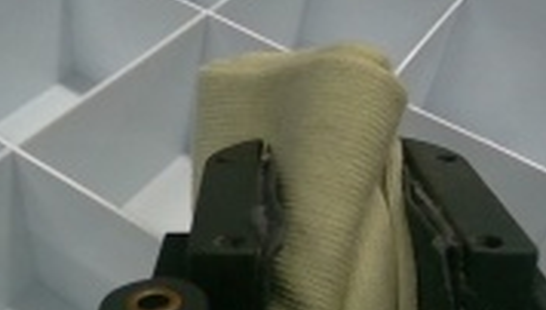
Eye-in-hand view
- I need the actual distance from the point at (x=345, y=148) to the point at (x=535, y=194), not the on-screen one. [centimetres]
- ~11 centimetres
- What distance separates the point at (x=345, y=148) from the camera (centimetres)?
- ~9 centimetres
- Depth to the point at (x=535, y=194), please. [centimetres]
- ~18 centimetres
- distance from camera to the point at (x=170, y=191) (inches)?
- ~9 inches
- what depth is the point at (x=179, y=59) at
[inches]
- ~8 inches
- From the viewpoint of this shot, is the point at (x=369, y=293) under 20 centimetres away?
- Yes
